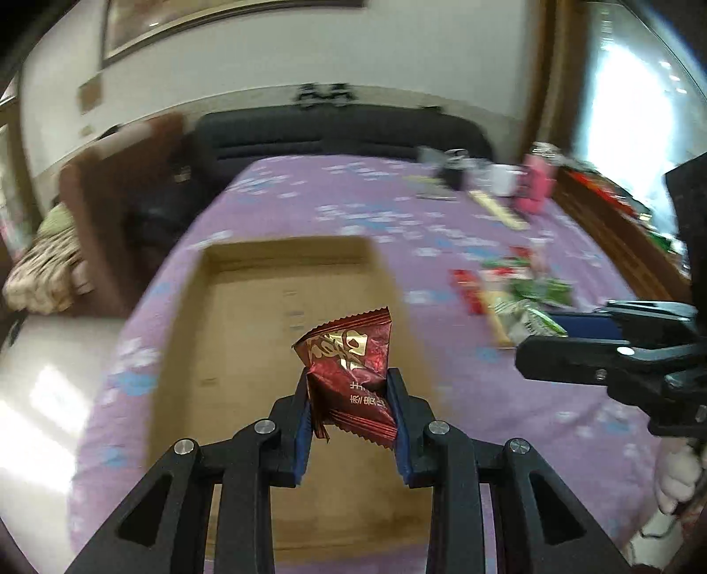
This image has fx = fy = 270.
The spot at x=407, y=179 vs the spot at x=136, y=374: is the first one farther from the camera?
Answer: yes
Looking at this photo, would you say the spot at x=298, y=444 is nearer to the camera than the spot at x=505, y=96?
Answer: yes
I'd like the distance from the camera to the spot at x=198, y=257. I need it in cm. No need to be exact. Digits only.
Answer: 27
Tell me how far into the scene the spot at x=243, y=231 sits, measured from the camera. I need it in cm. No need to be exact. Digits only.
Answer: 36
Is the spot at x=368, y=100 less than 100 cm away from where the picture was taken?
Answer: no
